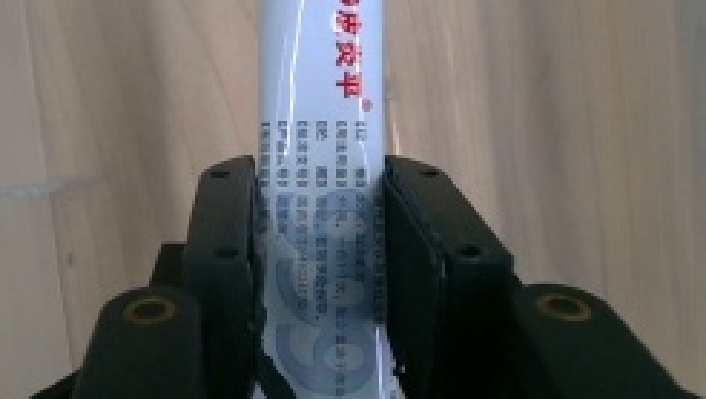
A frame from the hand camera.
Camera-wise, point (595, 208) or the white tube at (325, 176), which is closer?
the white tube at (325, 176)

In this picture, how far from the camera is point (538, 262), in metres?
0.218m

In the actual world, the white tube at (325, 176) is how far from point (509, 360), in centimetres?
3.9cm

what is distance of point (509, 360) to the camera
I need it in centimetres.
7.5cm

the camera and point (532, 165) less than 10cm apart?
nope

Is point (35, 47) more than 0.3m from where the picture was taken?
nope

